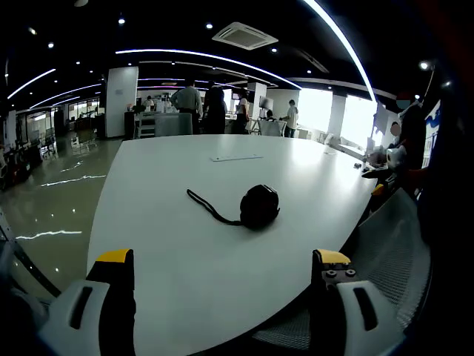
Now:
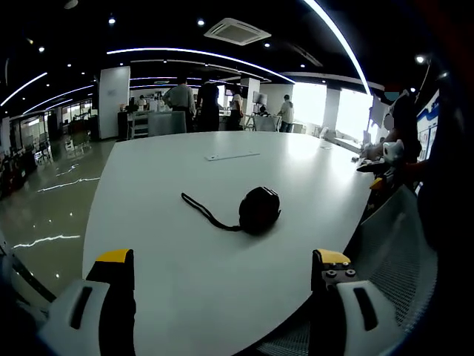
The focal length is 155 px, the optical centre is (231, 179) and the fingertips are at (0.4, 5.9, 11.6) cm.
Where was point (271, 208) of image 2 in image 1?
[271, 205]
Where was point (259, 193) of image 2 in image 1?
[259, 190]
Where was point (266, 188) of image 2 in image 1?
[266, 186]
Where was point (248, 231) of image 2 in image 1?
[248, 227]
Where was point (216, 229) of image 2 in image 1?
[219, 223]
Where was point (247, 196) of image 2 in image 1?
[248, 192]
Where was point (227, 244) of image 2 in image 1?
[228, 239]
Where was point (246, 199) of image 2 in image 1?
[247, 195]
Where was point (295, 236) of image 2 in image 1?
[294, 233]
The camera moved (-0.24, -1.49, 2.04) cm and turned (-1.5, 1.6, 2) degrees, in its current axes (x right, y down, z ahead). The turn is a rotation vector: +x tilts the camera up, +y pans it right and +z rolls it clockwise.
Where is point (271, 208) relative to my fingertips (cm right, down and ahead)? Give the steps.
Match in image 1: (271, 205)
Lens distortion: small
Corrected for the turn = (271, 205) rotated by (1.5, -1.6, -2) degrees = (267, 199)
Disparity in y = 199 - 208 = -9 px, too small to triangulate
Depth by eye ~ 30.4 cm
Right of the camera ~ 8.2 cm
Down from the camera ~ 6.0 cm
From the fingertips = (right, down, depth) - fingertips = (8.2, 6.0, 30.4) - (0.4, 5.9, 11.6) = (7.8, 0.1, 18.8) cm
Is that point where the fingertips would close? no
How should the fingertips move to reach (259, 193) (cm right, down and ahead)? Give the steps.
Match in image 1: (259, 190)
Lens distortion: small
Corrected for the turn = (259, 190) rotated by (1.5, -1.6, -2) degrees = (255, 185)
Disparity in y = 185 - 193 = -8 px, too small to triangulate
Depth by eye ~ 30.2 cm
Right of the camera = (x - centre x) * depth / focal length = (259 - 231) * 30.2 / 155 = 5.5 cm
Down from the camera = (y - centre y) * depth / focal length = (193 - 179) * 30.2 / 155 = 2.7 cm
From the fingertips = (right, down, depth) - fingertips = (5.5, 2.7, 30.2) - (0.4, 5.9, 11.6) = (5.1, -3.2, 18.6) cm
Is that point where the fingertips would close? no
